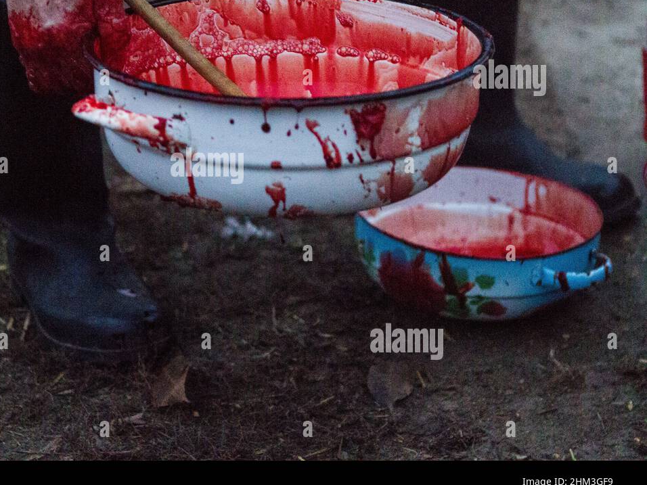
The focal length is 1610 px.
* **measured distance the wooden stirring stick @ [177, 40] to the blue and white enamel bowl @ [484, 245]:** 0.57 m.
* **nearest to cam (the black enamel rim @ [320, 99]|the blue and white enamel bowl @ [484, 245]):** The black enamel rim.
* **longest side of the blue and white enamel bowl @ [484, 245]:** 0.26 m.
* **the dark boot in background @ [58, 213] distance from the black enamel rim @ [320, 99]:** 0.51 m.
